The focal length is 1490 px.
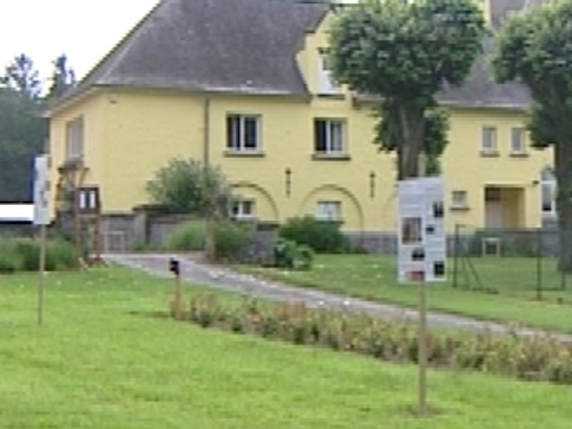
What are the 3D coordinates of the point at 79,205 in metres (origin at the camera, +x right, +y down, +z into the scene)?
(-4.72, -0.20, 34.97)

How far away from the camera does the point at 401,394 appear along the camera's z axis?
41.7 ft

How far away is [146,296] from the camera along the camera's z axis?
82.7ft

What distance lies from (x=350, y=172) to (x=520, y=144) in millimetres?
7330

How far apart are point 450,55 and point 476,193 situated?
13.9 meters

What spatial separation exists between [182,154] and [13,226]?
7.69 m

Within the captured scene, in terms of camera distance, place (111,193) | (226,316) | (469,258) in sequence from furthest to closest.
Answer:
(111,193) > (469,258) > (226,316)

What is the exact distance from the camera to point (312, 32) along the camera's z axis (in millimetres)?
52107

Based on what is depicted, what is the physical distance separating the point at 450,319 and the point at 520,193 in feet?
101

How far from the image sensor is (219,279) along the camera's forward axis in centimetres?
3154

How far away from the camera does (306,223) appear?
1781 inches

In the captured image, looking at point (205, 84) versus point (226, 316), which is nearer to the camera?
point (226, 316)

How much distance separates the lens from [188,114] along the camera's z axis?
49292 mm

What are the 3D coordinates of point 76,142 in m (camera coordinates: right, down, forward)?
(-7.31, -2.51, 53.26)

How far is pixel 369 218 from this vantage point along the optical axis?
52128 millimetres

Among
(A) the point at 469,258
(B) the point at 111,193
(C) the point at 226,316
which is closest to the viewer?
(C) the point at 226,316

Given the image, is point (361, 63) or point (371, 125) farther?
point (371, 125)

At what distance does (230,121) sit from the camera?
50224 millimetres

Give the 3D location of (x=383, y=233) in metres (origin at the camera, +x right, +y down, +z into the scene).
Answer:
(3.37, 0.66, 51.42)

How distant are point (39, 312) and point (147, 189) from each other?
2827 centimetres

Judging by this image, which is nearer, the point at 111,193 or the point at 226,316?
the point at 226,316

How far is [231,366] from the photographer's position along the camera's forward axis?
14348 millimetres

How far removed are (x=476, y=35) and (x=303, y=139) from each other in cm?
1123
